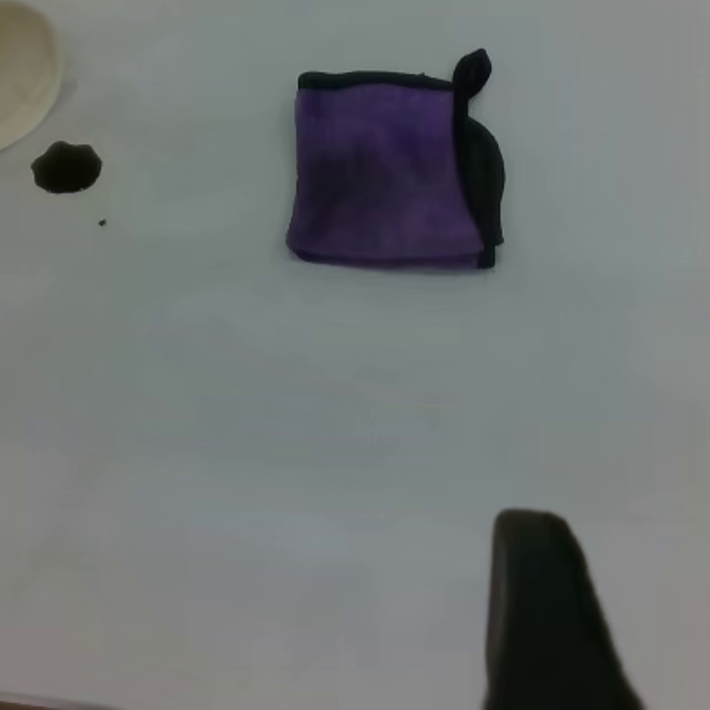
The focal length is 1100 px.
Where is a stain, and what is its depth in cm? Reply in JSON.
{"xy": [65, 168], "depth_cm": 61.0}
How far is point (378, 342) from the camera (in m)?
0.54
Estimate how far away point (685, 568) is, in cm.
47.2
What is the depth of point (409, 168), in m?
0.58
